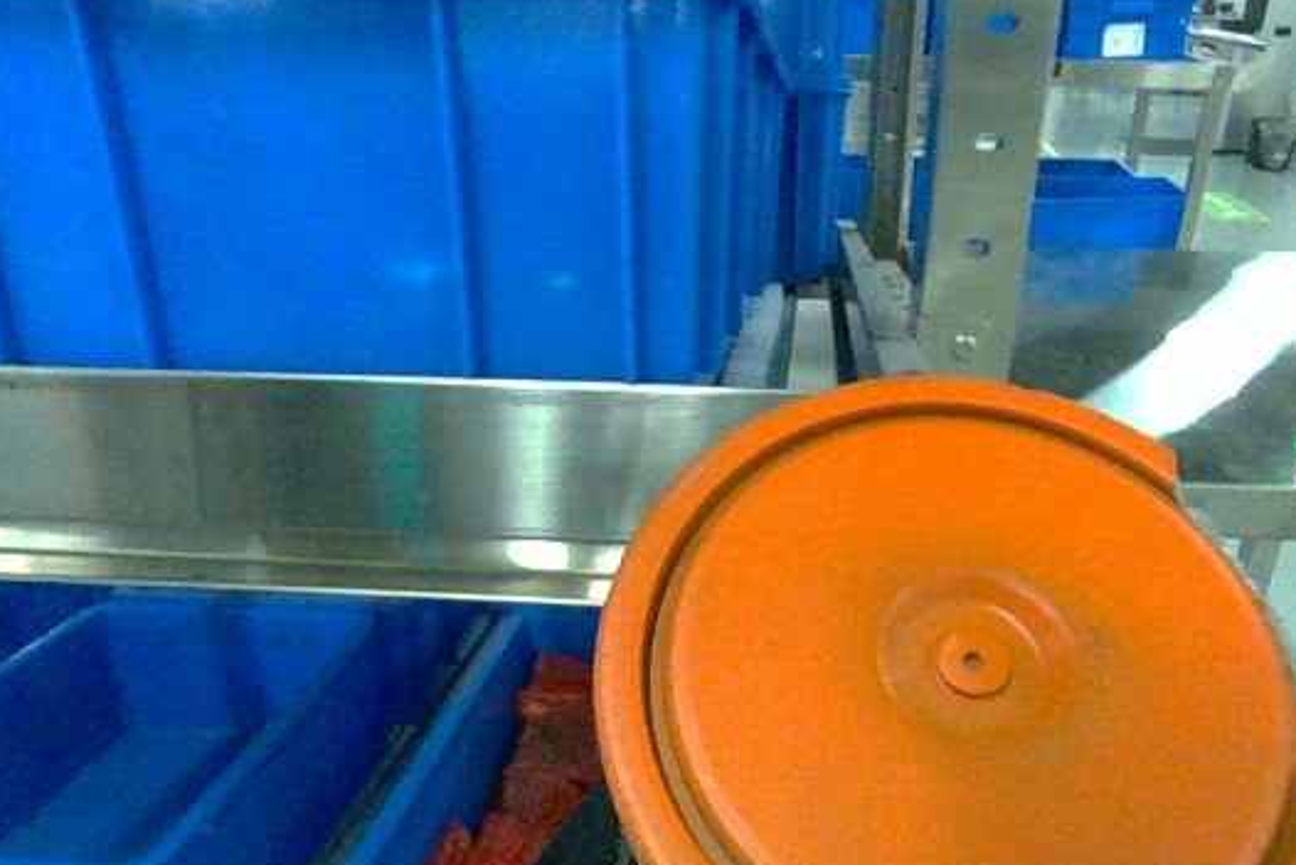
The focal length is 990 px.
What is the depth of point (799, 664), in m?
0.063
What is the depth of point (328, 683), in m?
0.953
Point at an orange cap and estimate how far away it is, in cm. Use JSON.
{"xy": [962, 725], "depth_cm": 6.3}
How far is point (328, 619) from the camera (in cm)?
106.4
